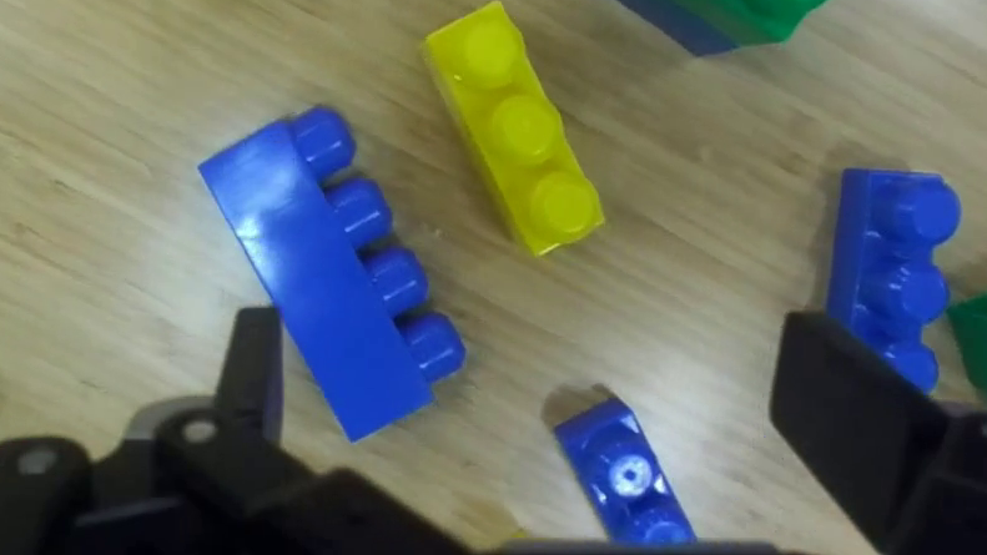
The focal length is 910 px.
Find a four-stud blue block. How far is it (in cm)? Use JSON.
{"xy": [322, 279], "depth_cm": 35.9}
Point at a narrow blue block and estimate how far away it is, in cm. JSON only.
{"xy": [622, 465], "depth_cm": 36.3}
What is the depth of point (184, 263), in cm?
38.5
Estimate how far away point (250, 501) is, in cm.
9.7
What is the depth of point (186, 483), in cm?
10.7
